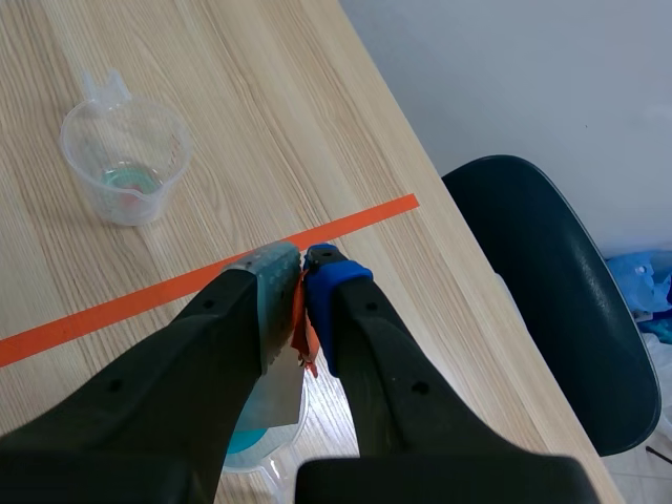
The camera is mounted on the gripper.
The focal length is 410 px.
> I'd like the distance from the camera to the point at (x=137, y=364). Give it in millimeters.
Around 68mm.
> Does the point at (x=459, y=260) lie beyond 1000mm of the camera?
No.
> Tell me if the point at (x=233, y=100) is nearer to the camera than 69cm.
Yes.
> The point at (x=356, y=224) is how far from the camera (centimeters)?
Around 49.3cm.
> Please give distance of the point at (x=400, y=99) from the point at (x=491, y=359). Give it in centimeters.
Around 79.8cm.
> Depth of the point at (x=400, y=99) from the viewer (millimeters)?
Around 1098mm.
